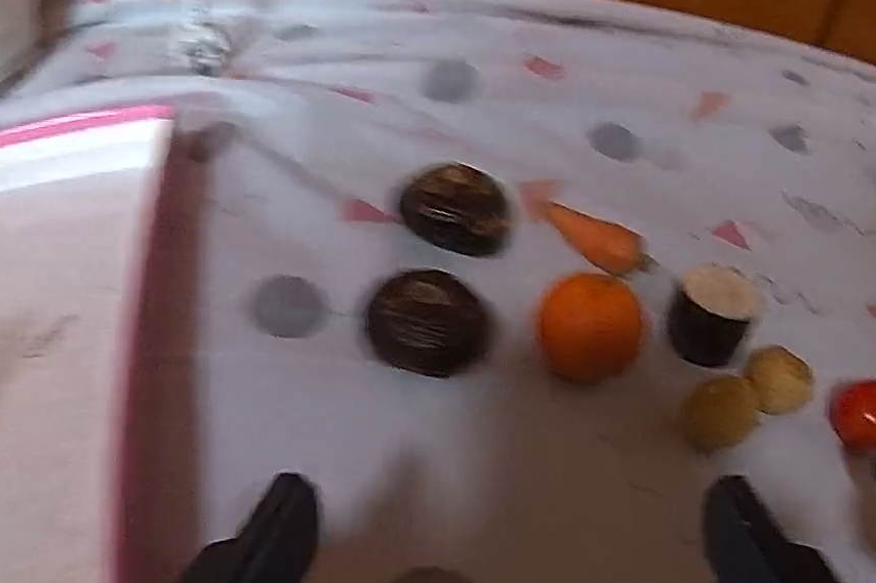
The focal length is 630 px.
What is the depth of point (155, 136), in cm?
24.9
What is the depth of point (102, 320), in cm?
19.5
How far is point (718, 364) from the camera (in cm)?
24.0
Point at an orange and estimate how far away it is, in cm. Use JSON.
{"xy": [592, 329], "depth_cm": 20.7}
